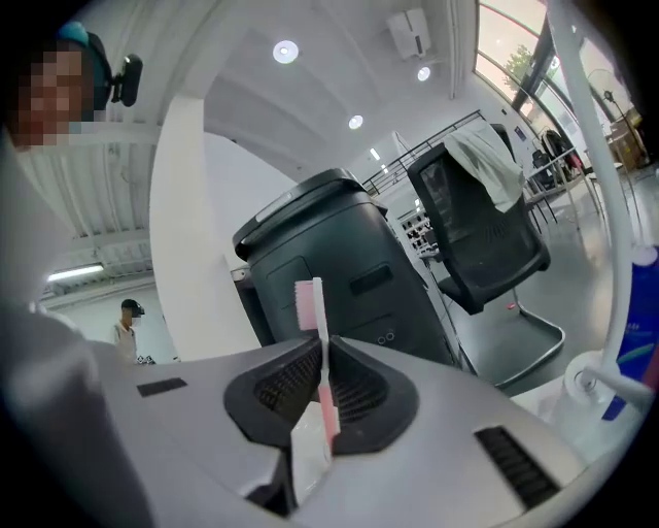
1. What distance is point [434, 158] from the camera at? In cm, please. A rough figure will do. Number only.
40
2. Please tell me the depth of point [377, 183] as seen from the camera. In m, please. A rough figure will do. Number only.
5.73
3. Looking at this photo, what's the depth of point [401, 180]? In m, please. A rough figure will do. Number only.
5.19
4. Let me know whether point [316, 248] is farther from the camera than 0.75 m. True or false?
False.
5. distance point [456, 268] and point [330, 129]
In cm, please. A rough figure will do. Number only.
590
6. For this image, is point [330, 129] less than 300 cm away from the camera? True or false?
False.
